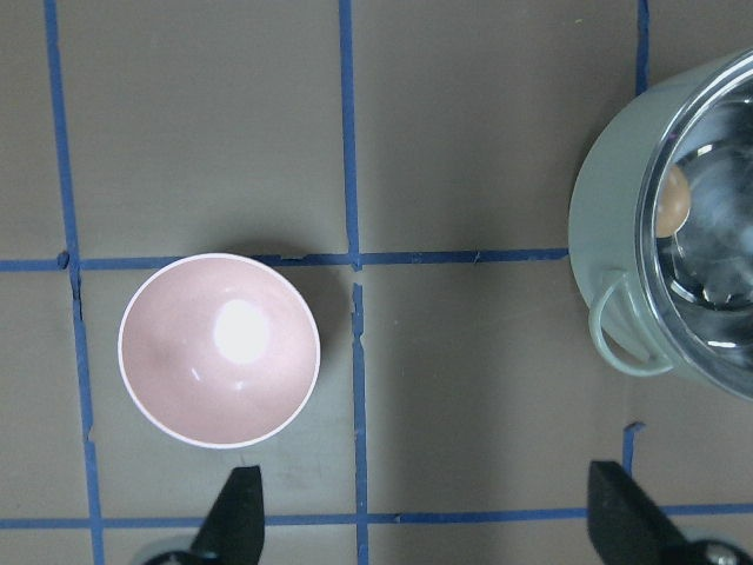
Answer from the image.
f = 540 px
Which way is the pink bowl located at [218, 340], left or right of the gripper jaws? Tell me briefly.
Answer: Pretty sure it's left.
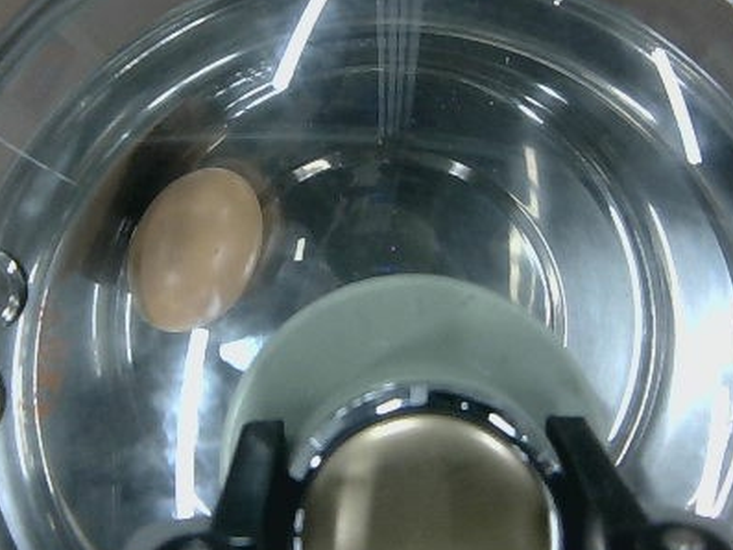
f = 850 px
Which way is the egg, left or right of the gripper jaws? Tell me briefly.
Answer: Pretty sure it's left.
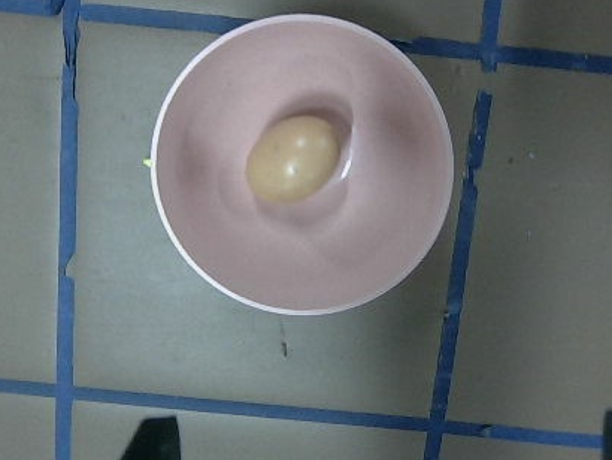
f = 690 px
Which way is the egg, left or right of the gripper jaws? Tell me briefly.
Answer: Pretty sure it's left.
